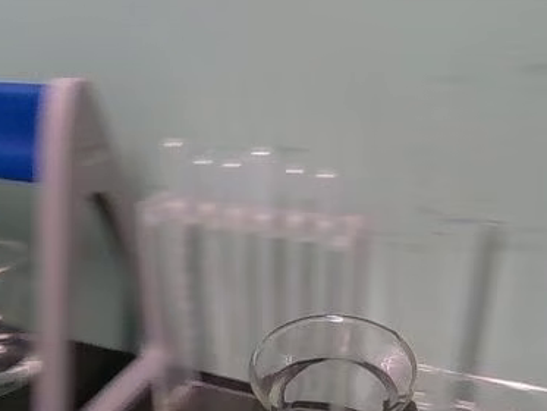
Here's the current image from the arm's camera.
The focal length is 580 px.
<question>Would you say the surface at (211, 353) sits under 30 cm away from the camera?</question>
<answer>no</answer>
